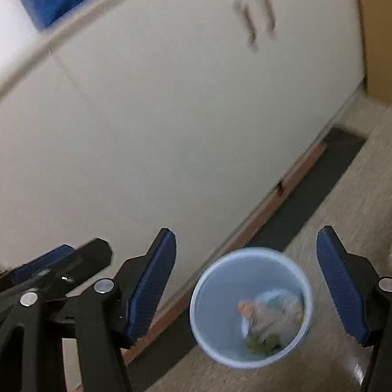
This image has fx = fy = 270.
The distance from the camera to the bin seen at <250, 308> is 0.682 m.
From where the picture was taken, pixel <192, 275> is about 0.796 m away.
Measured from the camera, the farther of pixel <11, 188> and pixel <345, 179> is pixel <345, 179>.
